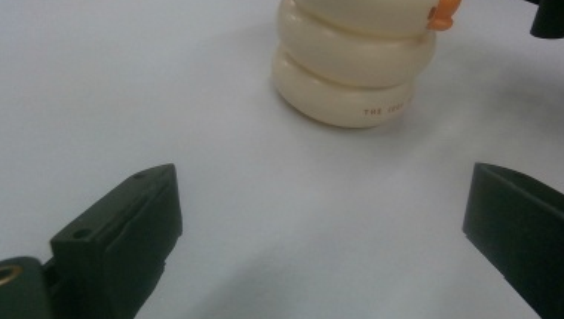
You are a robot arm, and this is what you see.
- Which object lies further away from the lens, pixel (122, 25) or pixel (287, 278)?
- Pixel (122, 25) lies farther out.
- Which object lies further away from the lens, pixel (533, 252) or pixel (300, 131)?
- Pixel (300, 131) lies farther out.
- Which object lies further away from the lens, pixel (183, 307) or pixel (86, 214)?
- Pixel (183, 307) lies farther out.
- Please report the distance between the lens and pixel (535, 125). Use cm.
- Around 24.9cm.
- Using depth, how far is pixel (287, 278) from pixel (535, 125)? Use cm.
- roughly 24.1cm
